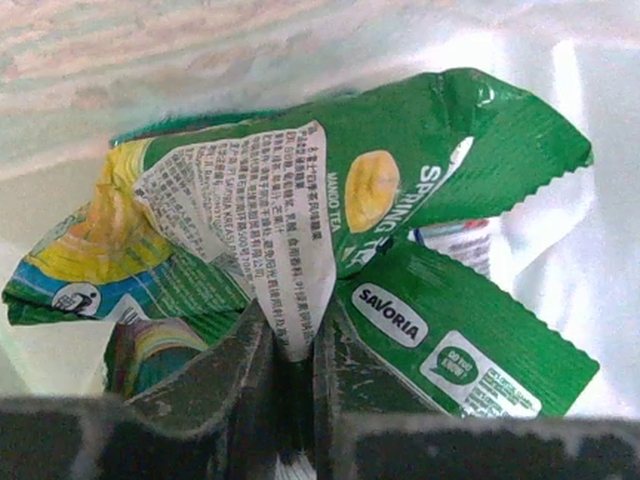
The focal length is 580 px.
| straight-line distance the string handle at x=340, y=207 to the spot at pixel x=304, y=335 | string handle not found |
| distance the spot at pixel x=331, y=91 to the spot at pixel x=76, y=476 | 24.1 centimetres |
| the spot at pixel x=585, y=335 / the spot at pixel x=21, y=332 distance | 23.6 centimetres |
